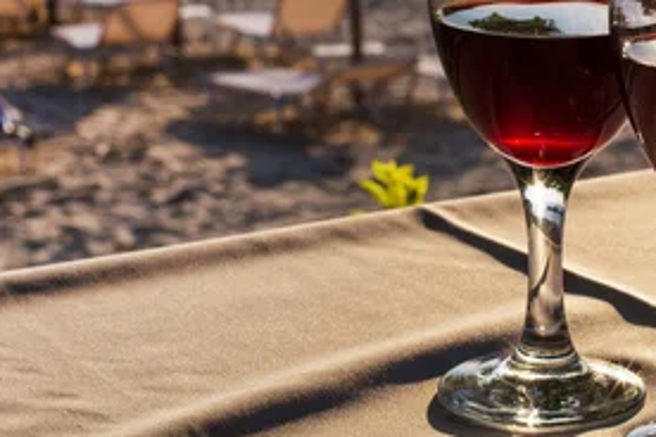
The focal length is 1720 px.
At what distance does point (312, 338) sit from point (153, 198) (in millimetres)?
9555

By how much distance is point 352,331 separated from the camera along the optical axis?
1.35 metres

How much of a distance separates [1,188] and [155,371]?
33.1 feet

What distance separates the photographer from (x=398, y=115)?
13000 mm

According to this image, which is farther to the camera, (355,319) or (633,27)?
(355,319)

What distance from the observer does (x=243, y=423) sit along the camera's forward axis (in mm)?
1185

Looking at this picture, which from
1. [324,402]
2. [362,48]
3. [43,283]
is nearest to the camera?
[324,402]

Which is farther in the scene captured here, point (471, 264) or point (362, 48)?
point (362, 48)

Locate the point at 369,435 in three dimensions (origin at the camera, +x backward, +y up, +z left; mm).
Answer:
(-1159, -145, -28)

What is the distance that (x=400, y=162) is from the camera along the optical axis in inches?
455

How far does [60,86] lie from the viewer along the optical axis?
1468cm

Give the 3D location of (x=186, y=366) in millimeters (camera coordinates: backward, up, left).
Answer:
(-1295, -111, 105)

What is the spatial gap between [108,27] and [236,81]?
7.43 feet

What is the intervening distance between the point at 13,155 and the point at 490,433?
1127 centimetres

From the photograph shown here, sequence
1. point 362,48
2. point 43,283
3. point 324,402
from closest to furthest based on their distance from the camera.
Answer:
point 324,402 < point 43,283 < point 362,48

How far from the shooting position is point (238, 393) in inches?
48.5

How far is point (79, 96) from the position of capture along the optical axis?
14.2 metres

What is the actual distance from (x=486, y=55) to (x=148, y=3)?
538 inches

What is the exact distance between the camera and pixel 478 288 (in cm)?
146

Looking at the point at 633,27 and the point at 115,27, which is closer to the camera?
the point at 633,27

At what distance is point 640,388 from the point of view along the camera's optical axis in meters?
1.23

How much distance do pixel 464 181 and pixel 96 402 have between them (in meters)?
9.70

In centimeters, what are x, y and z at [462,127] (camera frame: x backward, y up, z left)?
(-1259, 67, -98)
